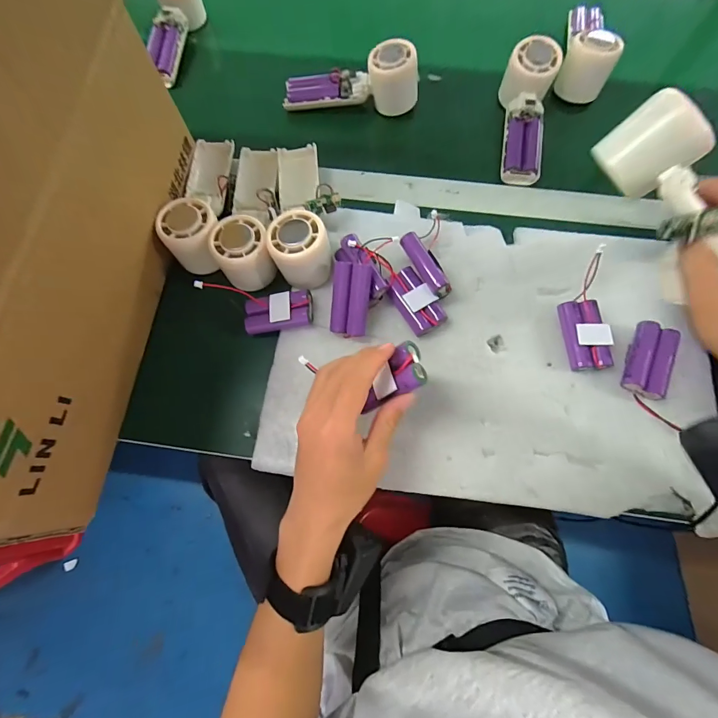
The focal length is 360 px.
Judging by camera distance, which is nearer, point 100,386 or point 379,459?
point 379,459

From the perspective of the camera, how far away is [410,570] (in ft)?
1.418

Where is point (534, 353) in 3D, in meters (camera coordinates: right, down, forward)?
(0.169, -0.005, 0.351)

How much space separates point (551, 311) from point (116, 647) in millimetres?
1278

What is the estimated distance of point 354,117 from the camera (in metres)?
0.477

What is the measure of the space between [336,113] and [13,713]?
143.6 cm

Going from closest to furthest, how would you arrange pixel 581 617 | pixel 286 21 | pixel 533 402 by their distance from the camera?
1. pixel 533 402
2. pixel 581 617
3. pixel 286 21

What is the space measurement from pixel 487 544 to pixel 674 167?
0.427 m

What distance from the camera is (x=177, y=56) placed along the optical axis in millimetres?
481

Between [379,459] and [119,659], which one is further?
[119,659]

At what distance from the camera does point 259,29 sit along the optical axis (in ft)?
1.780

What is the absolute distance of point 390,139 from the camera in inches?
19.71

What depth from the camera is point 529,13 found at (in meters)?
0.575

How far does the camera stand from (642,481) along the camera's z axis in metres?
0.317

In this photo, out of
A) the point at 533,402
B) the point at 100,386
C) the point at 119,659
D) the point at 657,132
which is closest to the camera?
the point at 657,132

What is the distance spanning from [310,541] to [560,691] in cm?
17.3

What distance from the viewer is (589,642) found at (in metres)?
0.280

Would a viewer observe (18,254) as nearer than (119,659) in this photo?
Yes

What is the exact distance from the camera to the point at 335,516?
0.835 feet

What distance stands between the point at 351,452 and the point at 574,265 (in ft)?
0.980

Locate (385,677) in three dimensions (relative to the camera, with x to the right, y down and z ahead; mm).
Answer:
(22, 273, 312)

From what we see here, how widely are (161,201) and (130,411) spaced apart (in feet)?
0.672

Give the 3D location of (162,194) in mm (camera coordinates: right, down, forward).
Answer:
(-194, -162, 359)
